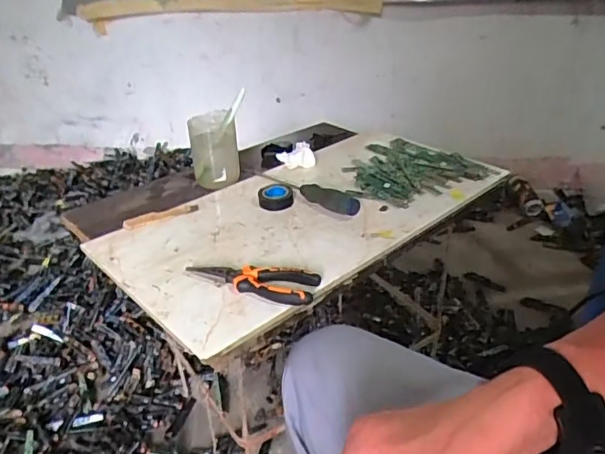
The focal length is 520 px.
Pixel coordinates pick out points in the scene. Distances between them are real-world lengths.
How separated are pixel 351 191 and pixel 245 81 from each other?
867mm

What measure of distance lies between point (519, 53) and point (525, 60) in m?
0.030

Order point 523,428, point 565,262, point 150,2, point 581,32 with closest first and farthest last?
point 523,428, point 581,32, point 565,262, point 150,2

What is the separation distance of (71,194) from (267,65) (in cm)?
71.2

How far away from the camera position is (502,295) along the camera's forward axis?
119.7cm

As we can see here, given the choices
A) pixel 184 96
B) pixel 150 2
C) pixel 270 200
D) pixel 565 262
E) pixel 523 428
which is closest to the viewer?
pixel 523 428

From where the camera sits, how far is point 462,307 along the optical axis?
1.133m

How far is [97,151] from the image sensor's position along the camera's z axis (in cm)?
171.7

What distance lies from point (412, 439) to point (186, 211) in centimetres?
54.2

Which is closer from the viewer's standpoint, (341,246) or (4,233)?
(341,246)

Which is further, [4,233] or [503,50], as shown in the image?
[4,233]

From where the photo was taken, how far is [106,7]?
1443mm

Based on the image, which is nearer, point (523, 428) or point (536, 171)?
point (523, 428)

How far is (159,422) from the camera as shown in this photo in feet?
3.173

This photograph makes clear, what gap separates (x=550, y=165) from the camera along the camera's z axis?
4.615 ft

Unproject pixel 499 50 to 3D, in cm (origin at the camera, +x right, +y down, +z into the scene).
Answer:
(44.0, -39.3, 115.9)

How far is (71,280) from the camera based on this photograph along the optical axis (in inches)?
49.84

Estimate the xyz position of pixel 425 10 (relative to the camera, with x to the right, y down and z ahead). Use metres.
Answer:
(0.275, -0.482, 1.155)

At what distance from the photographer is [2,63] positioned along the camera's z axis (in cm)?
161.8

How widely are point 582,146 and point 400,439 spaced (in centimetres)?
130.9

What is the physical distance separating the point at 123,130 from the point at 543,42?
4.001ft

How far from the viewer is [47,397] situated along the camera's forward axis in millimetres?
1000

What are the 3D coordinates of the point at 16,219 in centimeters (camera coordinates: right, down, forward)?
(-82.5, -2.1, 150.4)
